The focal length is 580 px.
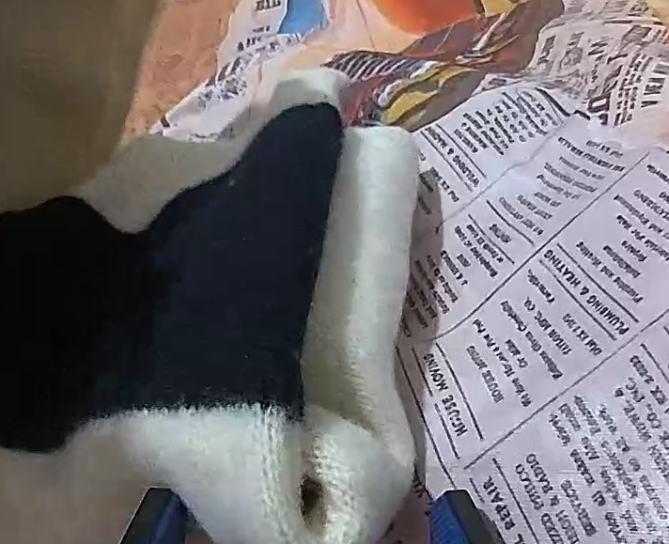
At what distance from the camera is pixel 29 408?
13.2 centimetres

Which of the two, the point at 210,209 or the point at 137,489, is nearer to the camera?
the point at 137,489

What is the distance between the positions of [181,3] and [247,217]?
25.46 inches

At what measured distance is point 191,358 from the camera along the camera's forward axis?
0.402ft

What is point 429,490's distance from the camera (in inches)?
4.93

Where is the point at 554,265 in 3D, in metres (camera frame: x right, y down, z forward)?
(0.059, -0.003, 0.148)

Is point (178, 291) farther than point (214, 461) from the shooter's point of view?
Yes

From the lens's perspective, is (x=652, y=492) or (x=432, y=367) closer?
(x=652, y=492)

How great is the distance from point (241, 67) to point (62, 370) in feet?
0.993

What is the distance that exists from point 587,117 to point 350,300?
12.2 cm

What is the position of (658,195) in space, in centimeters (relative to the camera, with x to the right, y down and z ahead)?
(8.8, -2.4, 14.1)

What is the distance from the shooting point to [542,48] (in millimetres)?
278

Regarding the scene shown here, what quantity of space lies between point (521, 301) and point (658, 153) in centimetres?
6.4

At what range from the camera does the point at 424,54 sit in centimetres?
36.7

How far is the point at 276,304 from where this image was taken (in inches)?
4.95

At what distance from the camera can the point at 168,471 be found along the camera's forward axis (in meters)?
0.110

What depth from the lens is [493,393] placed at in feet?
0.434

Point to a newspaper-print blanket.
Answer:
(603, 344)
